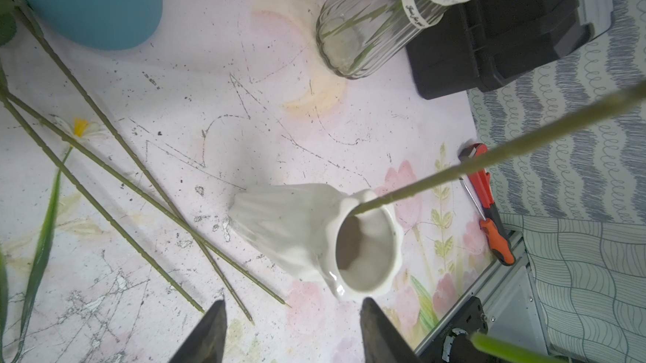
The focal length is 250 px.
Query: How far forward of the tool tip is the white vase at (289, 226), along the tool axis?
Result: approximately 4.8cm
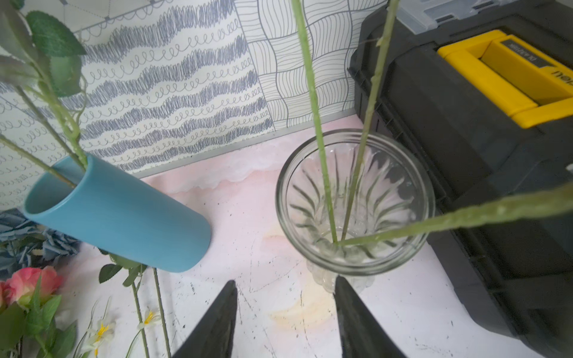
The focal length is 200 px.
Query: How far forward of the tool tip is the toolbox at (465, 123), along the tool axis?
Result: approximately 12.4cm
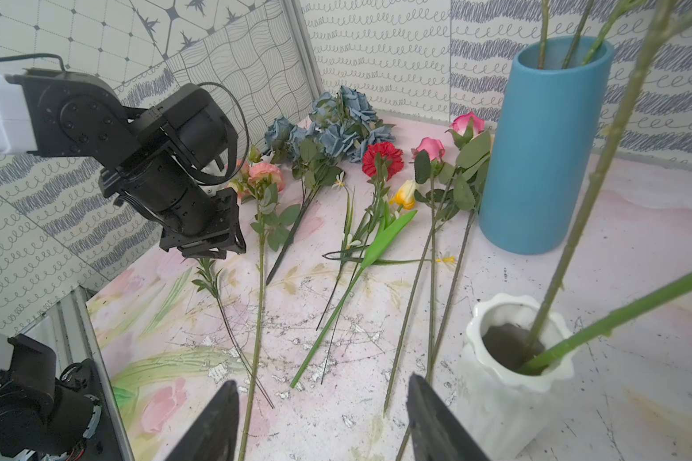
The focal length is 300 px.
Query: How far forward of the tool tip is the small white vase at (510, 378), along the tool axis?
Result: approximately 4.0cm
